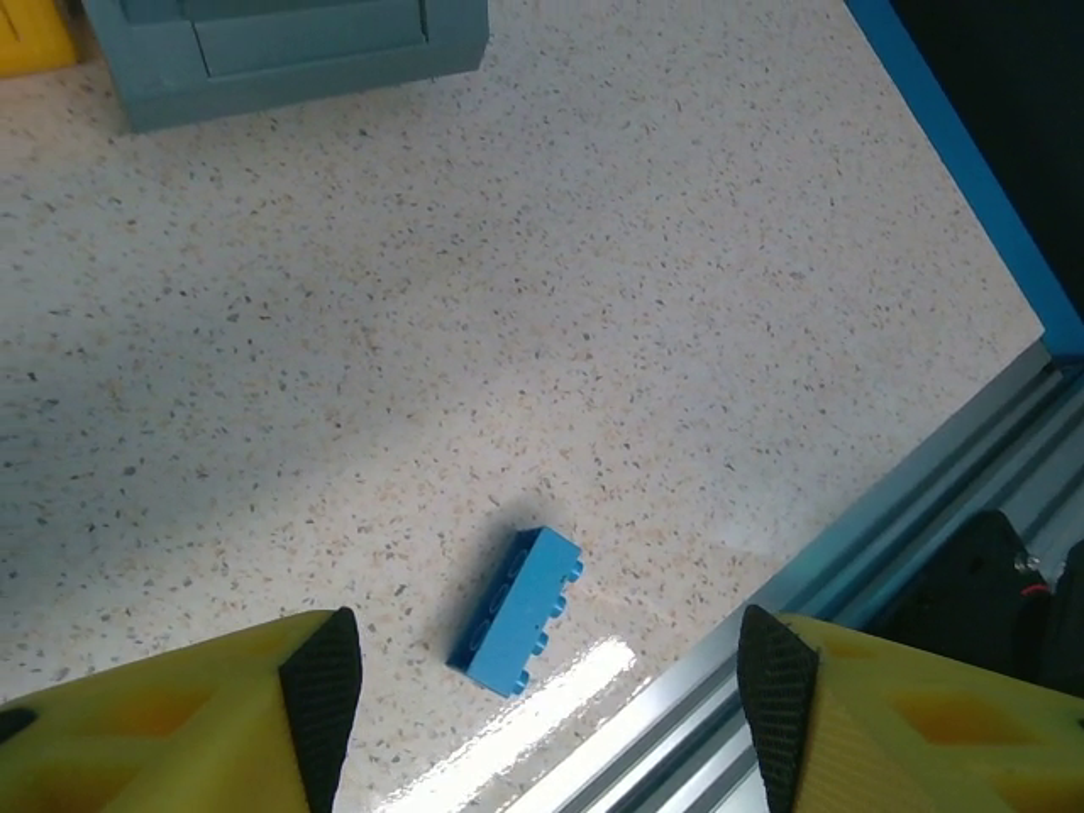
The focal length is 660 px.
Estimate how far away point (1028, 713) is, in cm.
6.2
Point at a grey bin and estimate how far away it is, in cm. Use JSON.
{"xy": [190, 60], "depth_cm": 23.5}
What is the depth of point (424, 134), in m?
0.324
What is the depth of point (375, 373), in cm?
28.5
